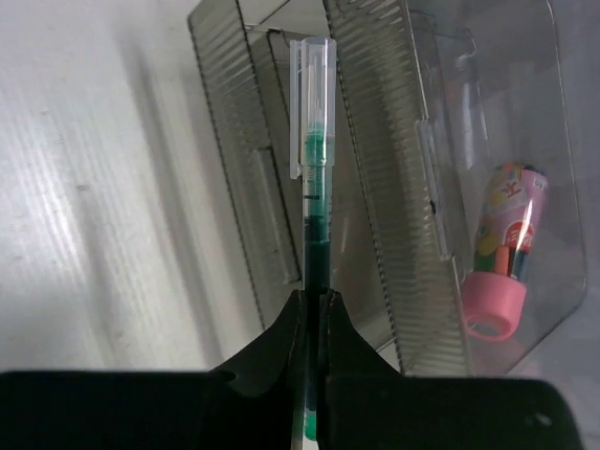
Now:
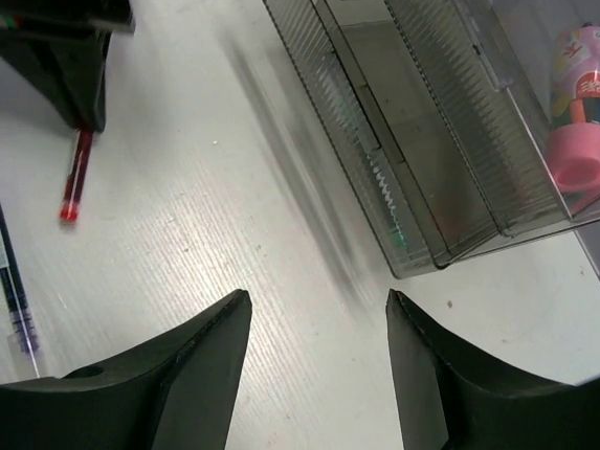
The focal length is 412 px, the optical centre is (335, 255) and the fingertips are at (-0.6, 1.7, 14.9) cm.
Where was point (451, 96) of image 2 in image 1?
[391, 232]
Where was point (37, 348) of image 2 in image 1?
out of view
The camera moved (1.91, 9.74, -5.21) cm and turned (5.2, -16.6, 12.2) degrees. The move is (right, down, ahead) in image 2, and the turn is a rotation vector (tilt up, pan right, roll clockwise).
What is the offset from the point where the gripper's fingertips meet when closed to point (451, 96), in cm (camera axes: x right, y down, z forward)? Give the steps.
Same point in image 1: (391, 232)
Lens distortion: small
Without the rotation = (391, 232) rotated by (-5.2, 16.6, -12.2) degrees = (517, 243)
Shift in y = 243 - 96 = 147 px
Pixels from centre = 243 - 255 = -12 px
Depth = (focal length * move down - pixels from centre * move ahead) / shift = (412 * 9.74 - (-12) * (-5.21)) / 147 = (4012.88 - 62.52) / 147 = 3950.36 / 147 = 26.9 cm
Right of the camera: about 7.7 cm
Down from the camera: about -10.5 cm
Offset = (right, down, depth) - fingertips = (7.7, -10.5, 26.9) - (-0.6, 1.7, 14.9) = (8.3, -12.2, 12.0) cm
Between the fingers? no
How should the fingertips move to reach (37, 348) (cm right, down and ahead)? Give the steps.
Same point in image 1: out of view, so can't triangulate
Depth by eye: about 24.5 cm
Right of the camera: about -18.0 cm
Down from the camera: about 5.6 cm
Offset = (right, down, depth) - fingertips = (-18.0, 5.6, 24.5) - (-0.6, 1.7, 14.9) = (-17.4, 3.9, 9.6) cm
Between the fingers? no
